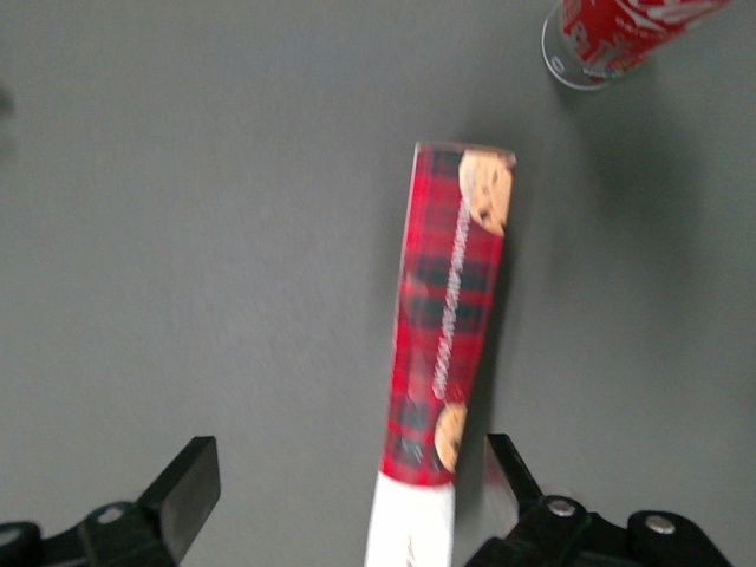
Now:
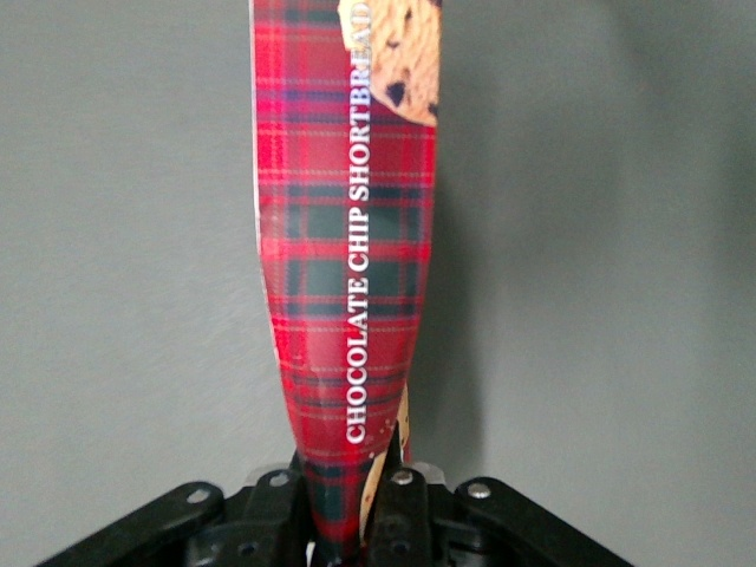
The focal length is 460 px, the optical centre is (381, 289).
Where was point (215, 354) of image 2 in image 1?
[222, 348]
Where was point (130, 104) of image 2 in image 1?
[184, 145]
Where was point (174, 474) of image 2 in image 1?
[176, 438]
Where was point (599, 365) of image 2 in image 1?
[529, 401]
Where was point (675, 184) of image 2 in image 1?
[606, 263]
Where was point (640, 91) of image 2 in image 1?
[585, 186]
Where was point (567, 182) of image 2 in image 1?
[518, 250]
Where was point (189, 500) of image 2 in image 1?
on the gripper
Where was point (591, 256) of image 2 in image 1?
[531, 312]
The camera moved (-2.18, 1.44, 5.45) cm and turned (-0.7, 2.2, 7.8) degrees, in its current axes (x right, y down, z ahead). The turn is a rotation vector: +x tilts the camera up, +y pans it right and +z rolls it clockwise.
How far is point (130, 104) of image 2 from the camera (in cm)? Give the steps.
Same point in image 1: (184, 145)
Lens distortion: small
Corrected for the turn = (184, 145) rotated by (0.7, -2.2, -7.8) degrees = (143, 166)
Disparity in y = 166 - 104 = 62 px
Pixels from centre = 166 - 289 = -123 px
Depth = (focal length * move down - pixels from centre * move ahead) / disparity = (460 * 1.44 - (-123) * 5.45) / 62 = (662.4 - (-670.35)) / 62 = 1332.75 / 62 = 21.5 cm
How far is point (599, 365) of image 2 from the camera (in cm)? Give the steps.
Same point in image 1: (529, 401)
Lens distortion: small
Corrected for the turn = (529, 401) rotated by (0.7, -2.2, -7.8) degrees = (523, 374)
Disparity in x = 523 - 599 = -76 px
Pixels from centre = 523 - 381 = 142 px
Depth = (focal length * move right - pixels from centre * move ahead) / disparity = (460 * (-2.18) - 142 * 5.45) / (-76) = (-1002.8 - 773.9) / (-76) = -1776.7 / (-76) = 23.4 cm
